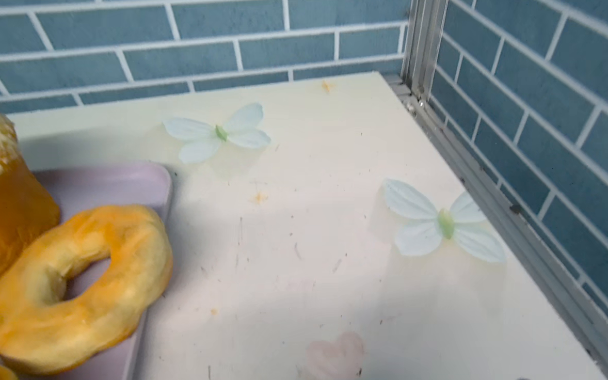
Question: Does the camera see the point at (x=346, y=90) from a shorter distance than the point at (x=116, y=247)? Yes or no?
Answer: no

Question: Does the camera see the point at (x=543, y=173) from a shorter distance than the point at (x=223, y=278)? Yes or no?
Answer: no

Question: Does the camera see the point at (x=308, y=327) from a shorter distance than the point at (x=75, y=8)? Yes or no?
Answer: yes

Question: Camera-to-point at (x=199, y=28) range? No need to be exact.
Answer: 0.42 metres, roughly.

